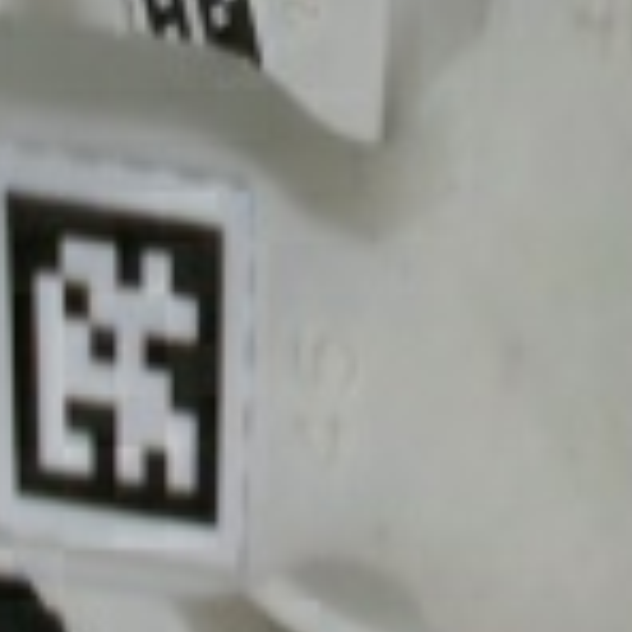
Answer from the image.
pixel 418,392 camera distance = 10 cm
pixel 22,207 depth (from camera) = 9 cm
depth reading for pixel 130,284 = 10 cm
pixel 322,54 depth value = 20 cm
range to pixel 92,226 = 9 cm
